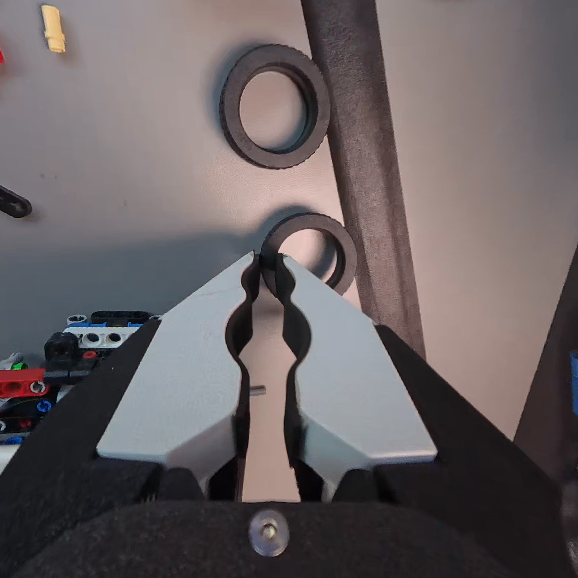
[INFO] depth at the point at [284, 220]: 6 inches
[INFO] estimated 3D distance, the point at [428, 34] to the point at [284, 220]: 4 inches
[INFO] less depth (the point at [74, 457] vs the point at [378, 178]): the point at [74, 457]
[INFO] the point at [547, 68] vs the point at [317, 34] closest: the point at [317, 34]
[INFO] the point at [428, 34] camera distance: 6 inches
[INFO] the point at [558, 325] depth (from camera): 9 inches
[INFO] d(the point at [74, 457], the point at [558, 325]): 10 inches
